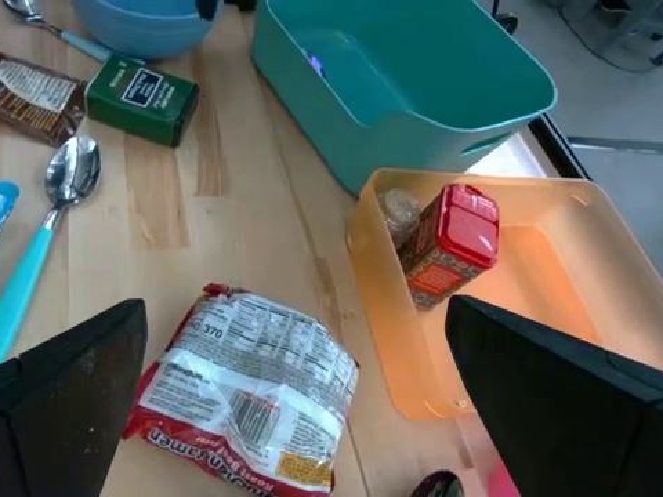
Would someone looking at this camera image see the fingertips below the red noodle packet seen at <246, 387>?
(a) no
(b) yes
a

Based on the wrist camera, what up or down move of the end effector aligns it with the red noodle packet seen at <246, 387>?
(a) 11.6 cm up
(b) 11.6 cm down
b

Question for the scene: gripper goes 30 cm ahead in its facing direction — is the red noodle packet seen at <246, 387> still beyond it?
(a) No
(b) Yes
a

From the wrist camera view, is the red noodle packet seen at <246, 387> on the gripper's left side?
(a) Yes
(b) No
a

